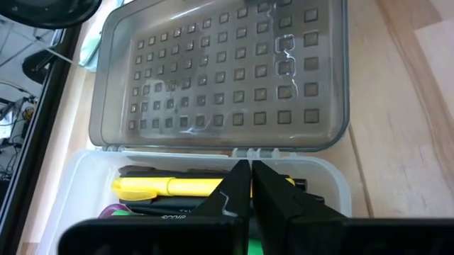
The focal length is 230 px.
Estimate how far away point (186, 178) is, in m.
0.155
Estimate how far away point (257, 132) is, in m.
0.161
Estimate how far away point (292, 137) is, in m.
0.148
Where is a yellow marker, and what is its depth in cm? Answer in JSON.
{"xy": [170, 185], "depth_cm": 15.2}
